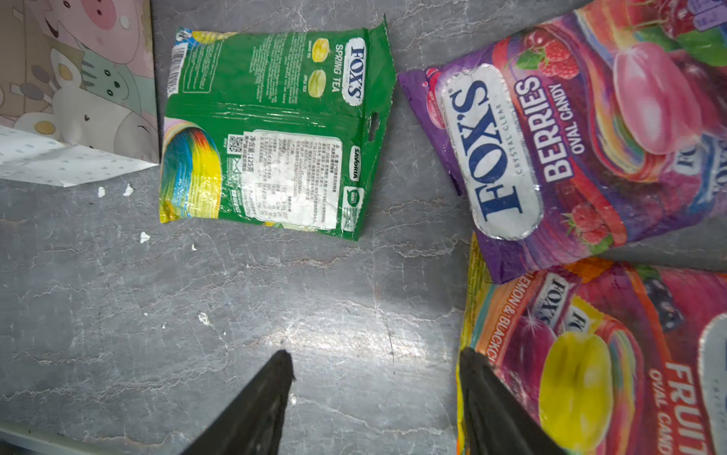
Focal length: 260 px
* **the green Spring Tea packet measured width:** 149 millimeters
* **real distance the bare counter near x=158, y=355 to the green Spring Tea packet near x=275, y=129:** 198 millimeters
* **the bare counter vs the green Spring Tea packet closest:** The green Spring Tea packet
